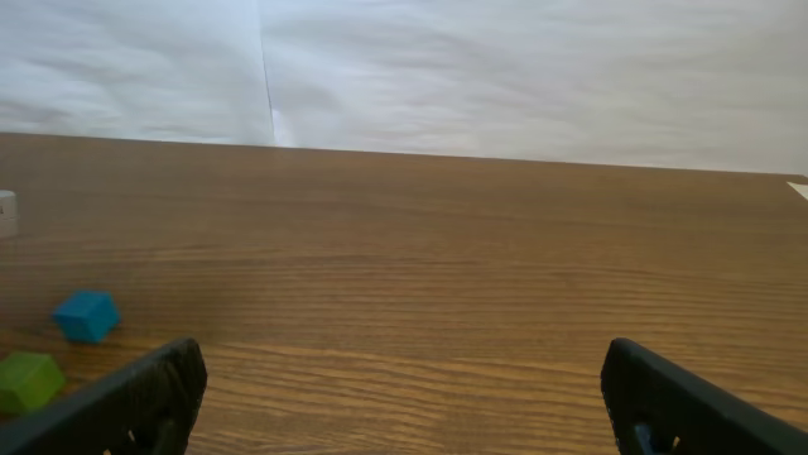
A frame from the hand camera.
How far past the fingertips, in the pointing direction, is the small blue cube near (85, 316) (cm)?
15.9 centimetres
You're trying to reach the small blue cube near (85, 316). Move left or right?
left
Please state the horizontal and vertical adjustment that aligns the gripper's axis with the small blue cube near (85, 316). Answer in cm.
23.7 centimetres to the left, then 12.4 centimetres down
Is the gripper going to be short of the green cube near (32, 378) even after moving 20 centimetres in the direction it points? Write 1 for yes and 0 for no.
0
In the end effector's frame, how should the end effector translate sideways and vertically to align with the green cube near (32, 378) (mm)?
232 millimetres to the left, then 127 millimetres down
